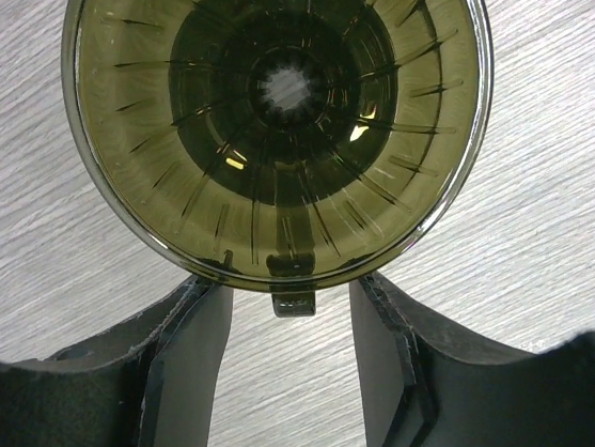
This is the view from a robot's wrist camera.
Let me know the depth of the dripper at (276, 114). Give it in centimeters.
Maybe 17.3cm.
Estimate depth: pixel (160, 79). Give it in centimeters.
The depth is 13.9cm.
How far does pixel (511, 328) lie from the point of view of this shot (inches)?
Maybe 8.5in.
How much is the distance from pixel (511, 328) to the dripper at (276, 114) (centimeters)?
Around 16.2cm.
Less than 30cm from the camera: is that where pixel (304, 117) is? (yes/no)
yes
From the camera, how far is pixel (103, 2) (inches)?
It's about 4.3in away.
